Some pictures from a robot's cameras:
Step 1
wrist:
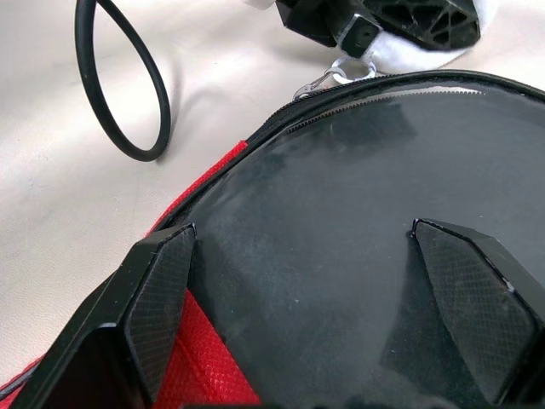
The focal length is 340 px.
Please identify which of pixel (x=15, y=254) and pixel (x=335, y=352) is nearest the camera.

pixel (x=335, y=352)

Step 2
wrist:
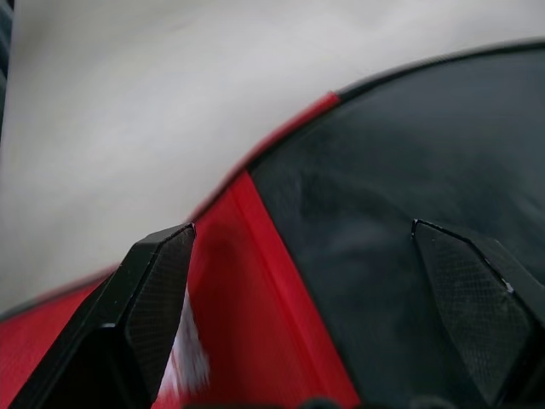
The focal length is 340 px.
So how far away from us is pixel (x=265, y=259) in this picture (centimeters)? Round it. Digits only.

10

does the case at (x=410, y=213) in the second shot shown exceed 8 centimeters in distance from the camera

Yes.

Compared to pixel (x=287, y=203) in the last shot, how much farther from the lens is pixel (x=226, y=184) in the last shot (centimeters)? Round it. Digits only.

2

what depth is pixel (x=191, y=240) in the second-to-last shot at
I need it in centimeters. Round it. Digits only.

9

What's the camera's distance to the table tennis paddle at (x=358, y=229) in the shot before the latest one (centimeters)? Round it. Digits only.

11

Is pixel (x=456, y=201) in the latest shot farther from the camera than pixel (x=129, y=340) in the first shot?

Yes.

